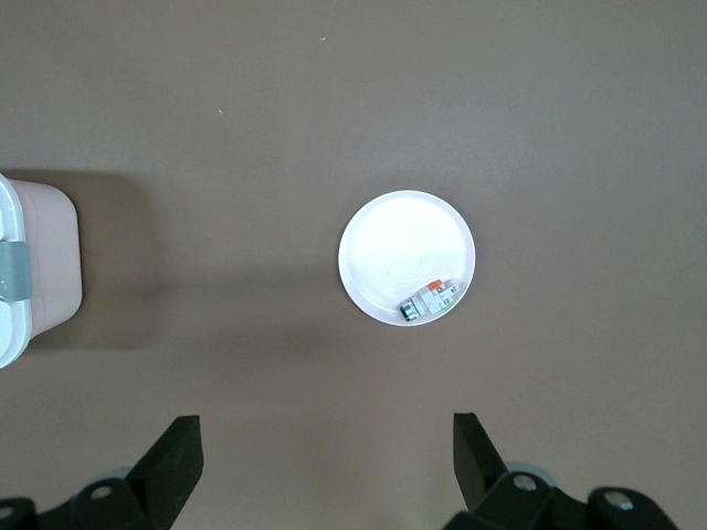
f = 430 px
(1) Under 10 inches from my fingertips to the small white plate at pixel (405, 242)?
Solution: No
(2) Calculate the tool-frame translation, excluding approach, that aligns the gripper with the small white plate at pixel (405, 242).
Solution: Right: 3.3 inches, up: 1.7 inches
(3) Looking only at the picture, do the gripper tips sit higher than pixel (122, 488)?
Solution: Yes
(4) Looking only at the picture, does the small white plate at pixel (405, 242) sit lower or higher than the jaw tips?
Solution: Higher
